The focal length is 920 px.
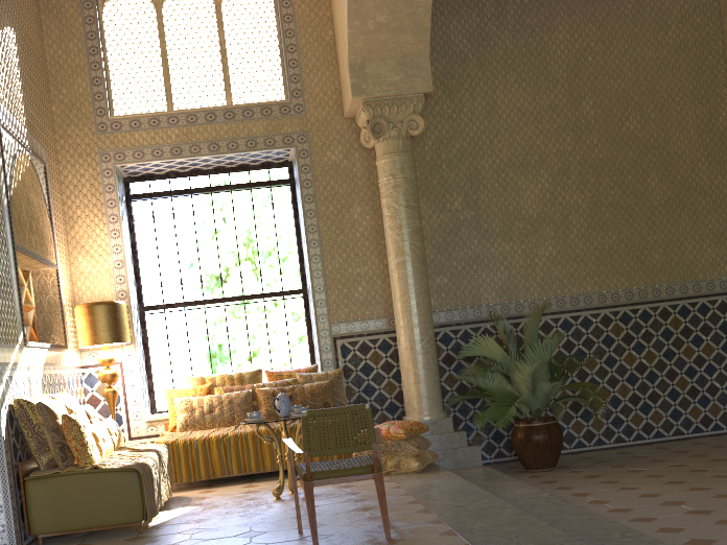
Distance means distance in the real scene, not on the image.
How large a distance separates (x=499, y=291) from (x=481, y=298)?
323 mm

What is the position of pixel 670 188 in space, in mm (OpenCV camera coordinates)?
(4969, -1341, 15463)

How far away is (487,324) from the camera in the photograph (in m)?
14.9

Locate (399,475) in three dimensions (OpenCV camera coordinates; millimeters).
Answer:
(473, 2646, 11903)

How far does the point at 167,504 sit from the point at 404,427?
3261 mm

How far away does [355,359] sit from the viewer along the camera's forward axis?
1456cm

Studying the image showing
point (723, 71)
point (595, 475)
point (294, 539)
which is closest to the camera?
point (294, 539)

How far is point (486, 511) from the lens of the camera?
28.9ft

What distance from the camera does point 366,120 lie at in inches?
555

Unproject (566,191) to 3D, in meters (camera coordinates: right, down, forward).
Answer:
(3.26, -1.28, 15.24)

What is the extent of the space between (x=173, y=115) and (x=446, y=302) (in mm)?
5173

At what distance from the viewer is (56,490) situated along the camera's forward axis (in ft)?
30.9

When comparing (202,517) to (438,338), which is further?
(438,338)

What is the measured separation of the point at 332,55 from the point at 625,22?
479cm

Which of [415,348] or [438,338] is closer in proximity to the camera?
[415,348]

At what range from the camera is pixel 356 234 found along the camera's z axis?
14.8 meters

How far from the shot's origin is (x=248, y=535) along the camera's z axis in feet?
29.0

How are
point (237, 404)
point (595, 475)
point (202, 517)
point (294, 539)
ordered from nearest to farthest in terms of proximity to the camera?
1. point (294, 539)
2. point (202, 517)
3. point (595, 475)
4. point (237, 404)

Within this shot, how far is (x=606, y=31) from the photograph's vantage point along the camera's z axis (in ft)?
51.1

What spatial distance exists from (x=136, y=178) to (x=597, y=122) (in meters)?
7.57

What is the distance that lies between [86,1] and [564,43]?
24.8 ft

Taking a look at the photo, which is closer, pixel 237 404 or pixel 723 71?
pixel 237 404

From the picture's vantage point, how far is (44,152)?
13.3 meters
